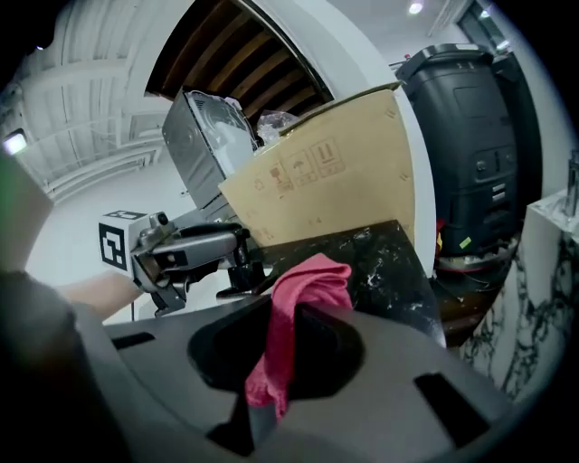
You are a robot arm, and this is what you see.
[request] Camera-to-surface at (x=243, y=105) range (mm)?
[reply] 1383 mm.
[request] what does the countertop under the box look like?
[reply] Black with white marbling, glossy
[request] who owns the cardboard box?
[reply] Can't tell who owns it from the photo.
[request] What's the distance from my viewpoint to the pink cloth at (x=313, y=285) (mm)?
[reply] 105 mm.
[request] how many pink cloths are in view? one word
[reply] One
